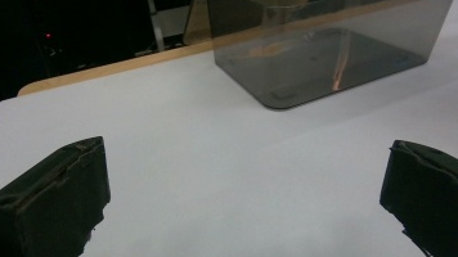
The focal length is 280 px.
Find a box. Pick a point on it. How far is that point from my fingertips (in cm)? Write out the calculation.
Where the fingertips would meet: pixel (242, 157), depth ≈ 11.4 cm
Box: pixel (301, 49), depth ≈ 24.7 cm
Ahead = object depth - fingertip depth = 24.7 - 11.4 = 13.3 cm
Right of the fingertips ≈ 6.4 cm
Down from the fingertips ≈ -8.7 cm
Total distance = √(ahead² + right² + down²) = √(13.3² + 6.4² + (-8.7)²) = 17.1 cm
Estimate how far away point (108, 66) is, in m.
0.467
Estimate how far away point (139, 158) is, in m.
0.246
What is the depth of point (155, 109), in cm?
30.7
